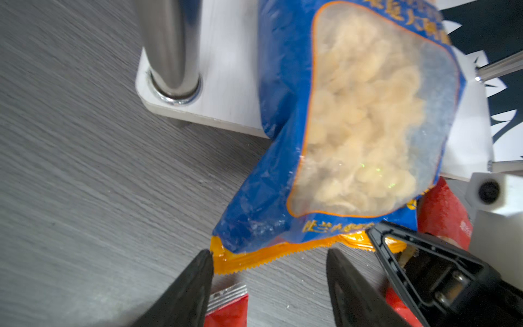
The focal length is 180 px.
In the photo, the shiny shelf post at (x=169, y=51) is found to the left of the gripper.
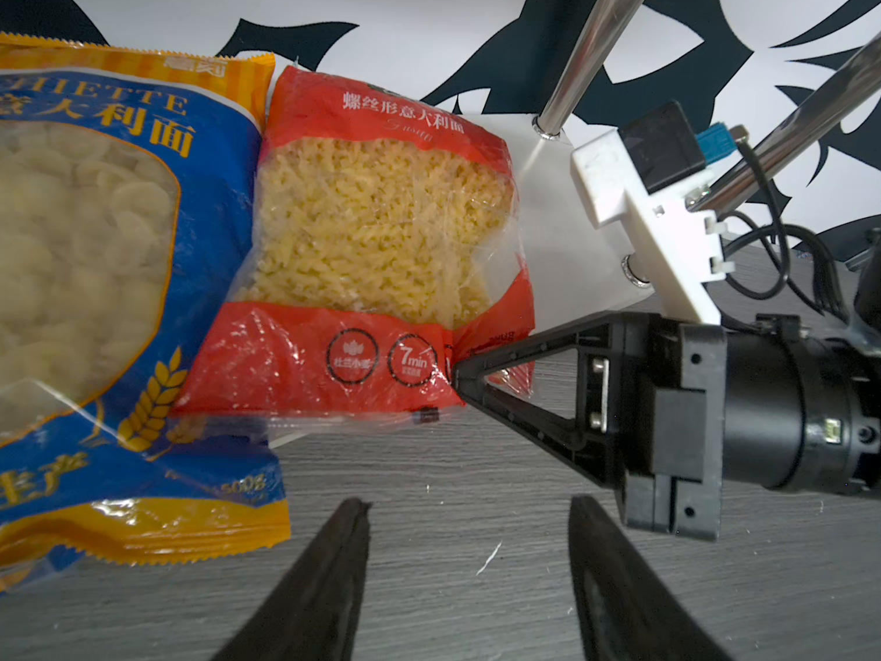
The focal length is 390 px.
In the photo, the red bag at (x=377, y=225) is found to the left of the gripper.
